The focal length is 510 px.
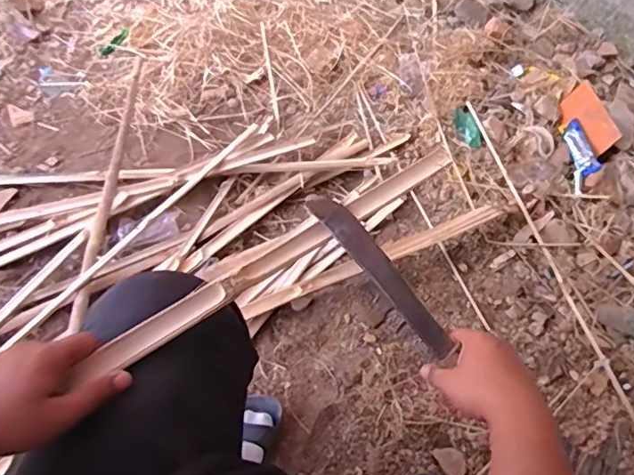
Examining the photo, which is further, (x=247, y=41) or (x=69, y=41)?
(x=69, y=41)

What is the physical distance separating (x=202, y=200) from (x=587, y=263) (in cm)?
83.4

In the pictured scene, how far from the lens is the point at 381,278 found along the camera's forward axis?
531mm

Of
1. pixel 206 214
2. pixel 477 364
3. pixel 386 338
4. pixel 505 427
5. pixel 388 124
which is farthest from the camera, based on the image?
pixel 388 124

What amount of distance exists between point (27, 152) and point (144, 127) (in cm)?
25.6

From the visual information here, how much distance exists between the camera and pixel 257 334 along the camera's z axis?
96.6 cm

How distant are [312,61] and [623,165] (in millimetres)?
800

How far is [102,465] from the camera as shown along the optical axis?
48.6 centimetres

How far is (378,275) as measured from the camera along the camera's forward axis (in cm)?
53.1

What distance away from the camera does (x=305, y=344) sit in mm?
958

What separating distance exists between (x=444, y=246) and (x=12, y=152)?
0.993 metres

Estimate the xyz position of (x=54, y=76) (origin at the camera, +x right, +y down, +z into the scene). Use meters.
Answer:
(-0.660, -0.411, 1.431)

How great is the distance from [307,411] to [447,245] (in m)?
0.444

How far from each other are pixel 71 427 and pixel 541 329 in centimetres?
80.3

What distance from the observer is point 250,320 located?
3.152 ft

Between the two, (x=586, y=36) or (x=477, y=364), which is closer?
(x=477, y=364)

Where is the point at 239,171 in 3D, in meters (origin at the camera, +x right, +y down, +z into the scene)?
(-0.164, -0.145, 1.162)

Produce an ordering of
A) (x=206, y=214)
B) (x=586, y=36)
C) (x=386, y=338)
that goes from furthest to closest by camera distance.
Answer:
(x=586, y=36), (x=206, y=214), (x=386, y=338)

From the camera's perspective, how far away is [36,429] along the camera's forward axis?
0.451m

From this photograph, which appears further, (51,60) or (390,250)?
(51,60)

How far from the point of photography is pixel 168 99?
1325mm

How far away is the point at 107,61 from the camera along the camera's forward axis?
4.633 feet

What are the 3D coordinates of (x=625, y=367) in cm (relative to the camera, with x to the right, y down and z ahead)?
(59.7, 25.3, 91.3)
